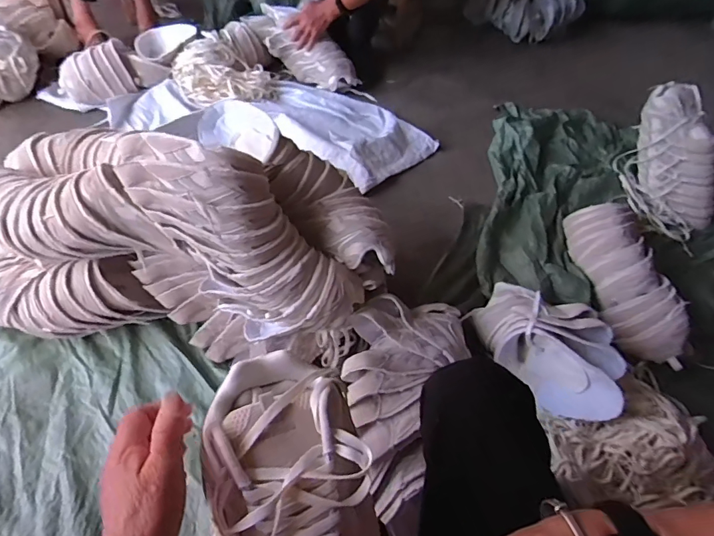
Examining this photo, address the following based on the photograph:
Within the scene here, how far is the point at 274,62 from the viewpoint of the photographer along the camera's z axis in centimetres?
172.8

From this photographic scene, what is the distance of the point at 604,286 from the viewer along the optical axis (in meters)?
1.010

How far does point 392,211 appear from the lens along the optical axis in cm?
135.7

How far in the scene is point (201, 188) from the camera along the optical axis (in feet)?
2.266

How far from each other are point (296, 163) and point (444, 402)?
21.09 inches

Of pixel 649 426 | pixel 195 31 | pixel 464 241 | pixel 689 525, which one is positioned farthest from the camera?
pixel 195 31

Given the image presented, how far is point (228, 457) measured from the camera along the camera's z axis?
33.0cm

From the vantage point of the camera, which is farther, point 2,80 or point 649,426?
point 2,80

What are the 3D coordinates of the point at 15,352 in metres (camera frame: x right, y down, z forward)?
(-0.696, 0.174, 0.917)

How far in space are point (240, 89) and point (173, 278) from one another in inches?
36.15

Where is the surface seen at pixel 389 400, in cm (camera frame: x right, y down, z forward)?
(5.4, 22.3, 73.9)

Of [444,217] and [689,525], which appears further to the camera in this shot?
[444,217]

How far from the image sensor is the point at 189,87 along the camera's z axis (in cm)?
153.4

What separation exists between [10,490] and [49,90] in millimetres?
1307

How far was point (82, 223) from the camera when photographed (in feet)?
2.543

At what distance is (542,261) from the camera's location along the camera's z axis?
107.0cm

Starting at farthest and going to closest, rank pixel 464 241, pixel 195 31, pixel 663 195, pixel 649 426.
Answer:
pixel 195 31 > pixel 663 195 > pixel 464 241 > pixel 649 426

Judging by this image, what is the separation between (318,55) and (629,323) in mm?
1307

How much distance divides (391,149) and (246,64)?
64.5 centimetres

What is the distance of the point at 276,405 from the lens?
35.4 cm

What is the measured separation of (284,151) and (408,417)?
1.715 ft

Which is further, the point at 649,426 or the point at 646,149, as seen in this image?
the point at 646,149

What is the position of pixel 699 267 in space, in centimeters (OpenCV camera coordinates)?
(92.3, -0.2, 117.4)
